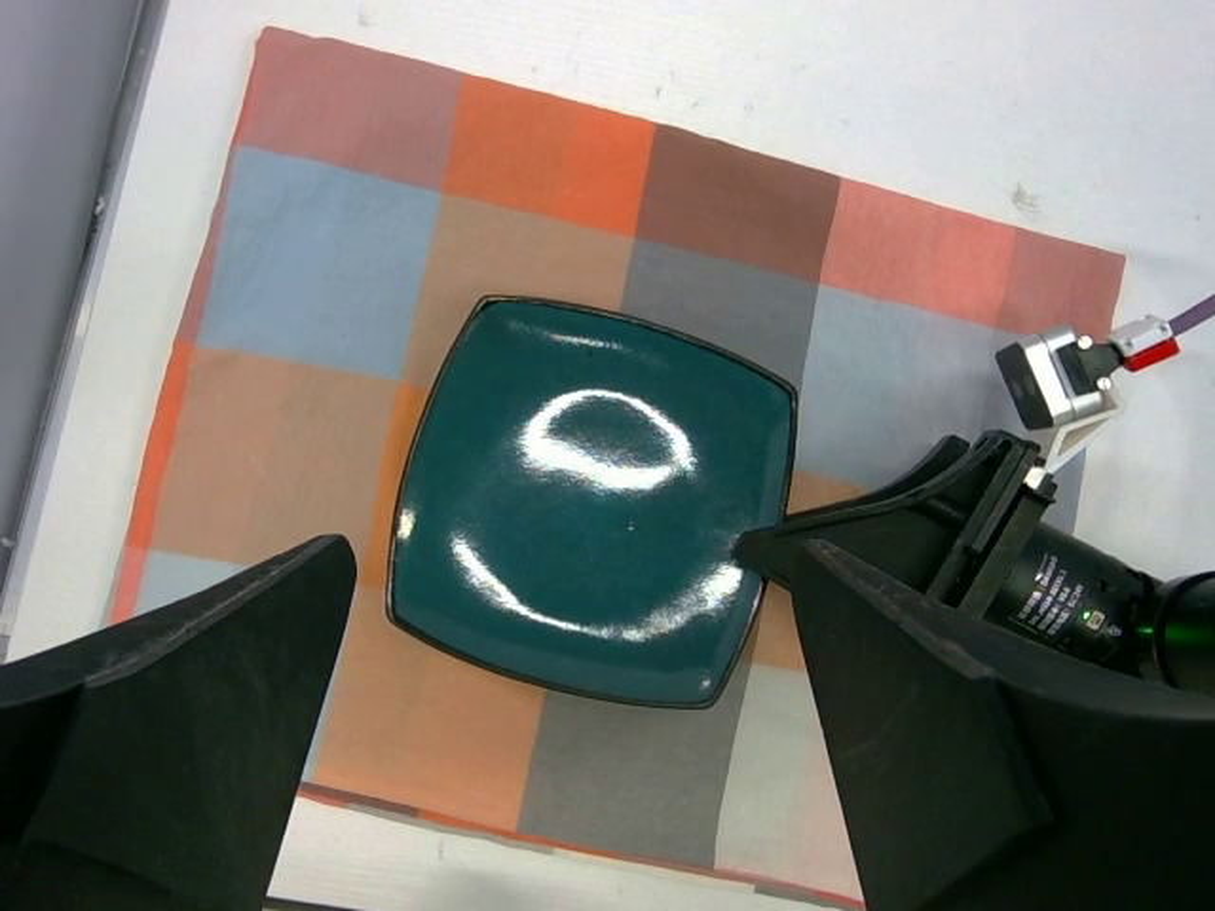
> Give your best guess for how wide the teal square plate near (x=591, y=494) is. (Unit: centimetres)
My estimate is 16.4 centimetres.
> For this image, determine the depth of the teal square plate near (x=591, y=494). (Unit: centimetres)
Roughly 36.4 centimetres from the viewpoint.
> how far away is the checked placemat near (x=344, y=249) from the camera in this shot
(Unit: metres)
Close to 0.378 metres.
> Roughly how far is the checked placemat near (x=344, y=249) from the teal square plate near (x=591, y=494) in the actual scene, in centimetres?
Roughly 17.8 centimetres.
